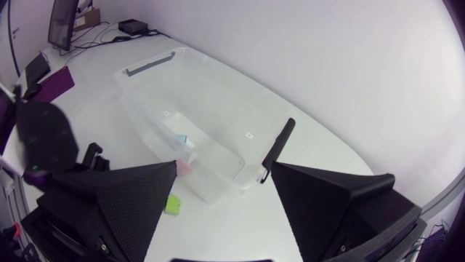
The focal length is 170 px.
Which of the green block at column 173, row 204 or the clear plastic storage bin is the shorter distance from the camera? green block
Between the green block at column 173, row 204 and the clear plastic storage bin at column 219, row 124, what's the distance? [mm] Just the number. 198
